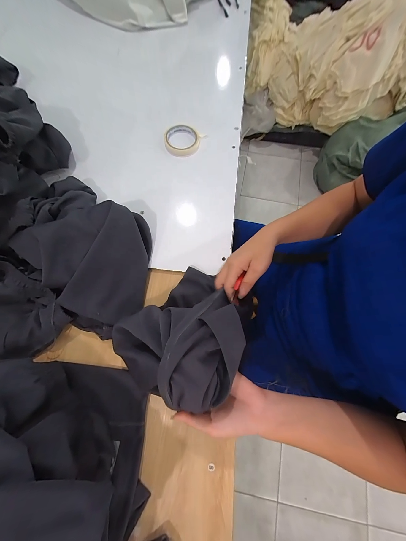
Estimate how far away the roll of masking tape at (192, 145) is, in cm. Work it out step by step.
Edge pixels: (164, 136), (205, 136)
Actual span ≈ 10.8 cm
Span in the image = 205 - 164 = 41 px
Focal length ≈ 190 px
Depth = focal length * actual span / span in the image = 190 * 10.8 / 41 = 50.0 cm
